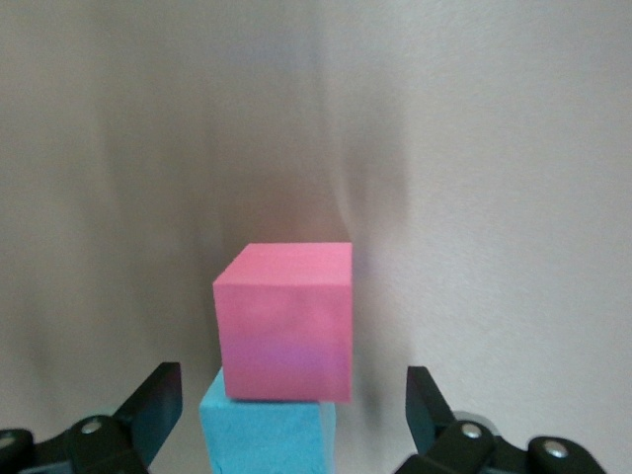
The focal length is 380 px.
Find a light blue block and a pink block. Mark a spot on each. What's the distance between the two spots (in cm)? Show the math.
Light blue block: at (253, 436), depth ≈ 17.9 cm
Pink block: at (283, 306), depth ≈ 16.2 cm
Difference across the image ≈ 6.6 cm
Depth difference = 17.9 - 16.2 = 1.7 cm
Total distance = sqrt(difference across the image^2 + depth difference^2) = sqrt(6.6^2 + 1.7^2) = 6.8 cm
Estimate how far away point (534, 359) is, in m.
0.220
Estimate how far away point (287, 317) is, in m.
0.163
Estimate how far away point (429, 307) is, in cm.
21.8
